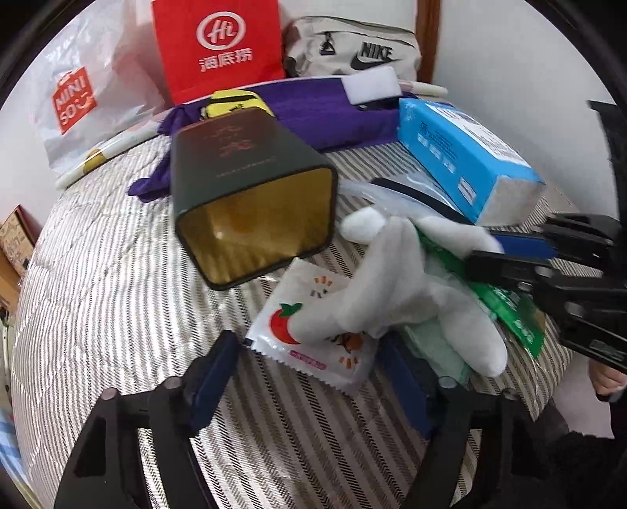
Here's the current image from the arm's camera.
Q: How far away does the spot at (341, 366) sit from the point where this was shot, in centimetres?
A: 11.1 centimetres
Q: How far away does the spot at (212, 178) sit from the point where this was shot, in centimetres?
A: 9.6 centimetres
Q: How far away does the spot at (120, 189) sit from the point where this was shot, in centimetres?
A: 21.2 centimetres
